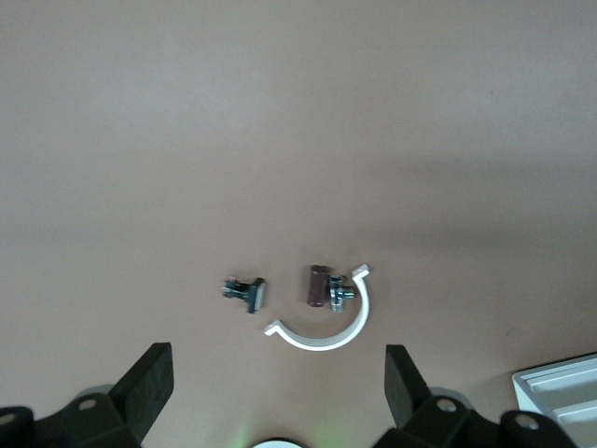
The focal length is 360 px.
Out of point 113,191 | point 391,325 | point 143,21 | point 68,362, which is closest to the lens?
point 143,21

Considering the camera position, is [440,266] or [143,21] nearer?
[143,21]

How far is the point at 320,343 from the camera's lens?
23.92 inches

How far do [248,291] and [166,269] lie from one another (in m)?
0.14

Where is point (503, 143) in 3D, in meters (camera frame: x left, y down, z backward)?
(-0.290, -0.122, -0.516)

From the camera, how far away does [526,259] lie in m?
0.56

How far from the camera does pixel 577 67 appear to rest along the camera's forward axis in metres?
0.48

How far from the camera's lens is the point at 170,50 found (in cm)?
50.2

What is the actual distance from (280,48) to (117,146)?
28.2 cm

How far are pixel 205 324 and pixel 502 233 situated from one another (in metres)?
0.50

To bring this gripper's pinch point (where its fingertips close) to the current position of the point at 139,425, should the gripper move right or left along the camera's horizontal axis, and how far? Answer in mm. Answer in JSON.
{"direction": "left", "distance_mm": 47}

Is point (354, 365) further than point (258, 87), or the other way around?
point (354, 365)

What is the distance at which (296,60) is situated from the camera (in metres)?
0.50

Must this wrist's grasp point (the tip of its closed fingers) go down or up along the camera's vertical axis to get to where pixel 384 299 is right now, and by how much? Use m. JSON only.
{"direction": "down", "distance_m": 0.054}

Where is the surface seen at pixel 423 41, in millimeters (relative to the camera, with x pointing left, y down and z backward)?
(-164, -252, -485)

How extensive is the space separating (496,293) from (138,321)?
1.970 feet

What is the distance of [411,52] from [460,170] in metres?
0.18

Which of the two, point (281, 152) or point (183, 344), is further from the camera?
point (183, 344)

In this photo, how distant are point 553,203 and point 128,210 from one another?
65.1 cm

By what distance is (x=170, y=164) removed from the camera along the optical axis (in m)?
0.55

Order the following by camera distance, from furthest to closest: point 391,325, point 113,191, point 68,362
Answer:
point 68,362 → point 391,325 → point 113,191

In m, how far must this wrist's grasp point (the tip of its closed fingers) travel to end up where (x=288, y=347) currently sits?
0.48

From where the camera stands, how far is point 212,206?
56.1 centimetres

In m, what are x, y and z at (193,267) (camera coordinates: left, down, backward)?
(0.176, 0.064, -0.590)

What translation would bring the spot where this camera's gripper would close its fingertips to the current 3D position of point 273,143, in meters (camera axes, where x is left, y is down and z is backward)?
(0.030, -0.186, -0.366)

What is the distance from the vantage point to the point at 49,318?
62.8cm

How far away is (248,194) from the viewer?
55.3 centimetres
